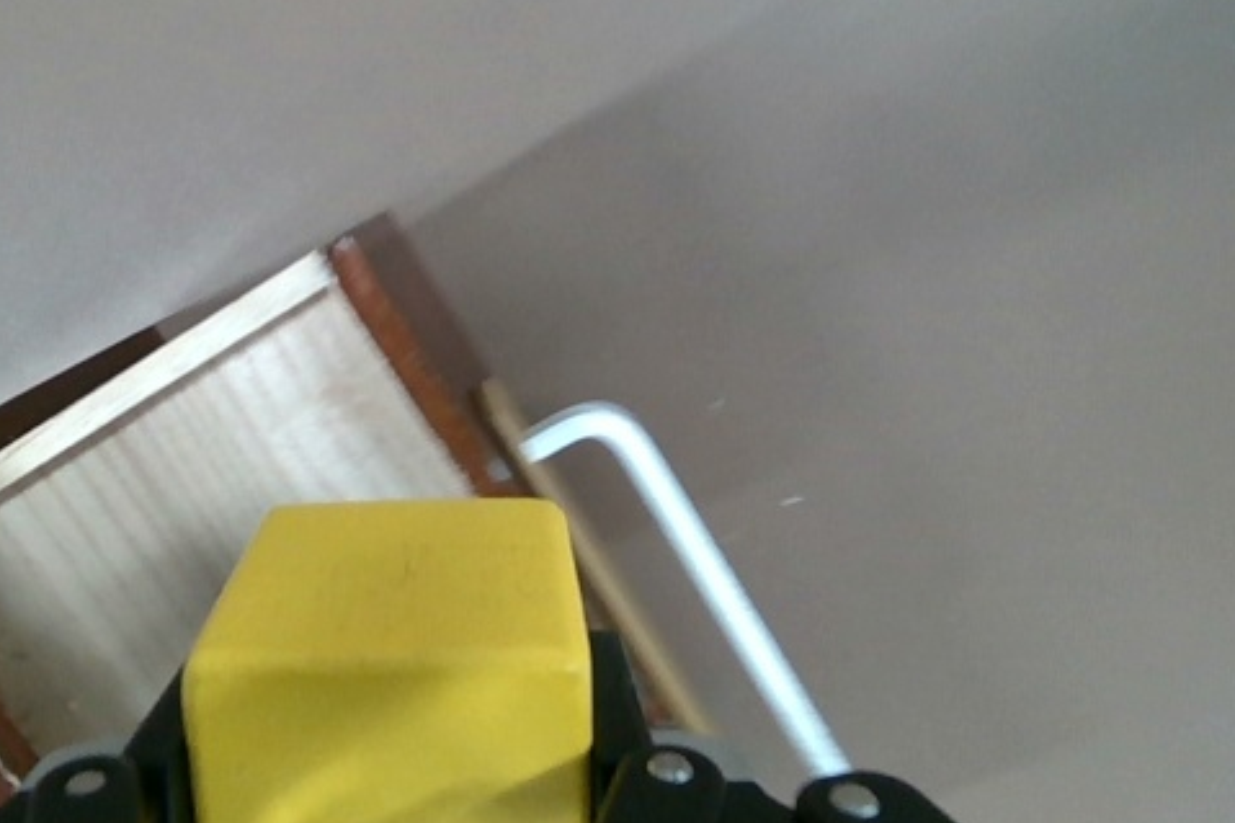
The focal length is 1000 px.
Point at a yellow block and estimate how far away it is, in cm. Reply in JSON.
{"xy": [390, 697], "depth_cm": 11.9}
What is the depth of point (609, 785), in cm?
12.0
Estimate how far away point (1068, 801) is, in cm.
44.5
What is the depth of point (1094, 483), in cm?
41.5
